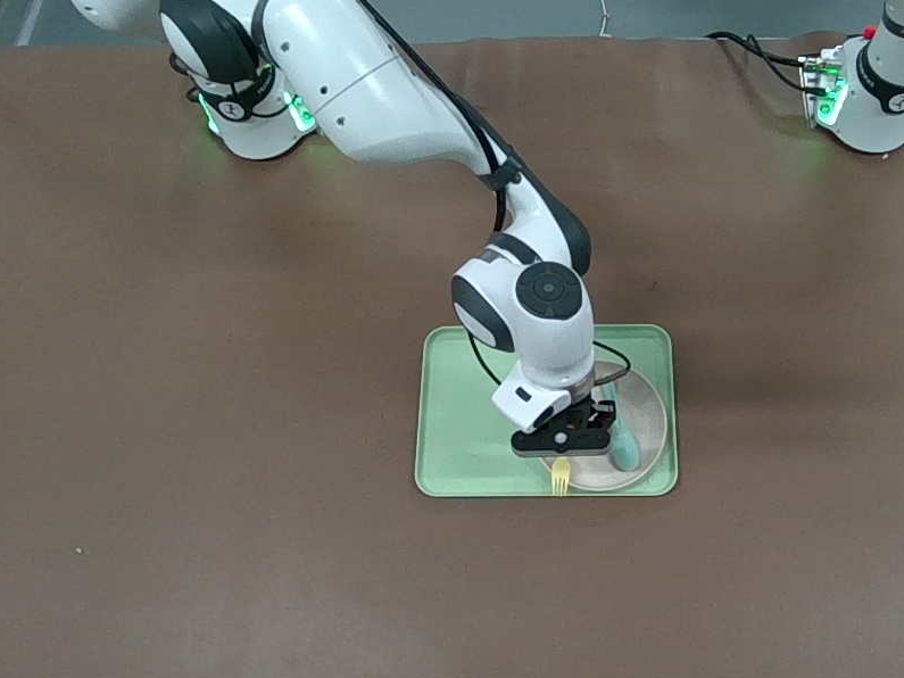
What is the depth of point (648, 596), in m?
1.033
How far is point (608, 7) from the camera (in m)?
2.490
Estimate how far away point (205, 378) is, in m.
1.163
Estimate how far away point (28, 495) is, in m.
1.099
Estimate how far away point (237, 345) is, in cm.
118.9
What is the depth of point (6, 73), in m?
1.366
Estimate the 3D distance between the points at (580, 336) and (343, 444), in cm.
50.2
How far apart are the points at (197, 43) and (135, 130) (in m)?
0.735
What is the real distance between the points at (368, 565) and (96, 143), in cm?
91.4
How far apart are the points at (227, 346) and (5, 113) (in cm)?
65.3
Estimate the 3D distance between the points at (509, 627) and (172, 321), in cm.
72.3
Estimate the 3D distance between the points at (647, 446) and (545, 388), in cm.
27.7
